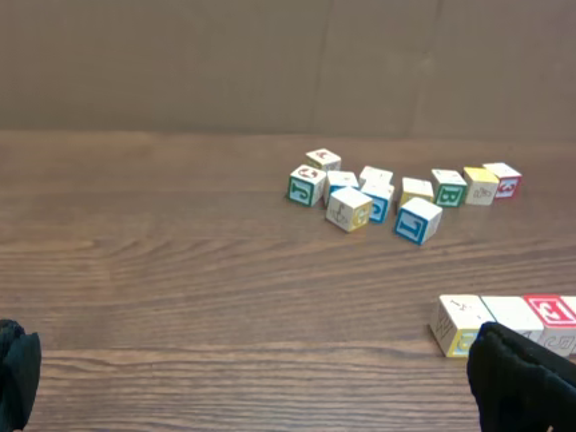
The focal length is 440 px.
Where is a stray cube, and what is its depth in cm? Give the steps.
Location: (461, 313)
Edge pixels: (461, 296), (461, 356)
Span in the image = 356 - 296 = 60 px
Actual span ≈ 4.0 cm
Distance = focal length · actual span / span in the image = 440 · 4.0 / 60 = 29.3 cm
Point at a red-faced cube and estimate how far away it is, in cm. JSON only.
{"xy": [563, 324], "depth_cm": 28.8}
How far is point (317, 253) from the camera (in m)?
0.391
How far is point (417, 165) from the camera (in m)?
0.561
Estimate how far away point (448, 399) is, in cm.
27.1
